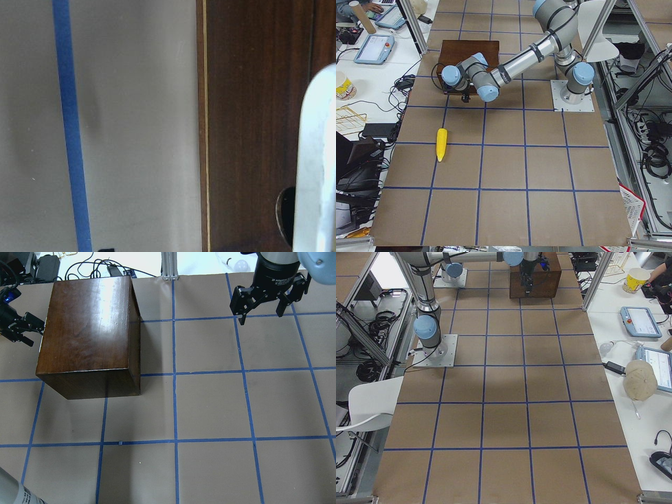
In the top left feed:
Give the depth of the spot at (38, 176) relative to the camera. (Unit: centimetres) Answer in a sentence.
The distance from the camera to the spot at (38, 176) comes out to 22.4 centimetres.

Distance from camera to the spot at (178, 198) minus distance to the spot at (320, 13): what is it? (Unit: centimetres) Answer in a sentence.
The range offset of the spot at (178, 198) beyond the spot at (320, 13) is 12.4 centimetres.

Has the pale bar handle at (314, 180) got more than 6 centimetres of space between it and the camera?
Yes.

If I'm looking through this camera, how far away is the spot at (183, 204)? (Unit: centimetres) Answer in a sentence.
Along the camera's viewing axis, the spot at (183, 204) is 27.4 centimetres out.

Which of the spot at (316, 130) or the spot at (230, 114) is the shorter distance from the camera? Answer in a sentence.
Checking the spot at (316, 130) against the spot at (230, 114), the one with less depth is the spot at (316, 130).

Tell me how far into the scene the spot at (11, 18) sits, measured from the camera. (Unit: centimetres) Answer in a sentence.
The spot at (11, 18) lies at roughly 20.3 centimetres from the camera.

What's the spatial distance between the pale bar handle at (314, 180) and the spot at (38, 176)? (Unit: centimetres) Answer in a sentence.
Measured point to point, the pale bar handle at (314, 180) and the spot at (38, 176) are 18.5 centimetres apart.

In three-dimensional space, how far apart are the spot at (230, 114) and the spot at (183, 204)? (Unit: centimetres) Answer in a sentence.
A straight line from the spot at (230, 114) to the spot at (183, 204) would be 10.3 centimetres long.

